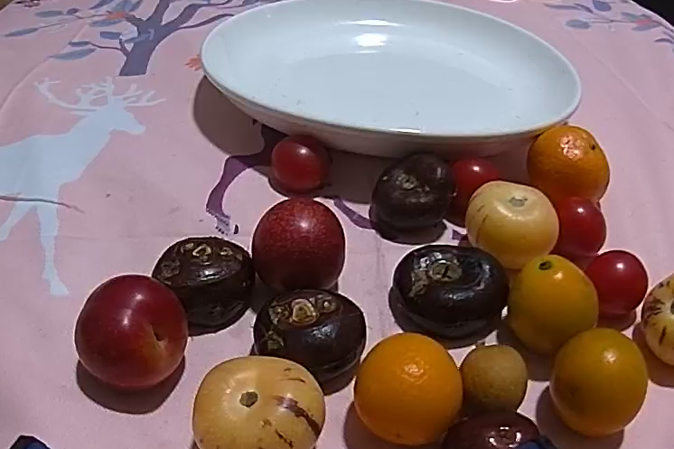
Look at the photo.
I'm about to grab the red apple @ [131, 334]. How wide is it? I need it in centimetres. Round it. 4 cm
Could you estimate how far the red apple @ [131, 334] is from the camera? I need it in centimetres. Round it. 18 cm
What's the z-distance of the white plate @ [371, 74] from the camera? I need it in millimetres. 372 mm
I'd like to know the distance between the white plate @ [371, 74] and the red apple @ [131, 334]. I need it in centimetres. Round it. 28 cm
